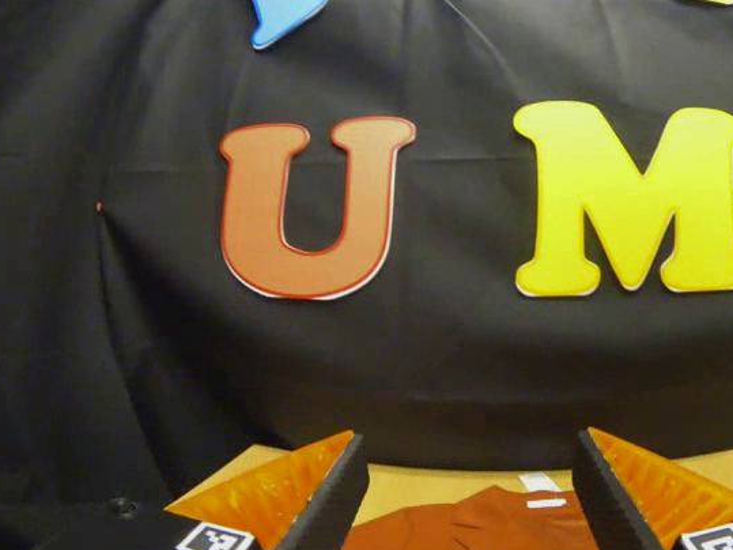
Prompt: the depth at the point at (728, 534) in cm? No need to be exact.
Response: 5 cm.

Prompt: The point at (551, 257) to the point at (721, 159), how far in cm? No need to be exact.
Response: 33 cm.

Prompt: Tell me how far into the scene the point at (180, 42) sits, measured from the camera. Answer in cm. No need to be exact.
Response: 76 cm.

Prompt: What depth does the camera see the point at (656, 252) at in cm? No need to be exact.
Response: 52 cm.

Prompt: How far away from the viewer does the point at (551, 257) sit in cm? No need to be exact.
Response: 56 cm.

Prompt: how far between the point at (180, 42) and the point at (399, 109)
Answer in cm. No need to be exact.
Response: 56 cm.

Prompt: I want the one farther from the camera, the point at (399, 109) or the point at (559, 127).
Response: The point at (399, 109).

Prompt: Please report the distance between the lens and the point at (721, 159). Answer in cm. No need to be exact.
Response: 47 cm.

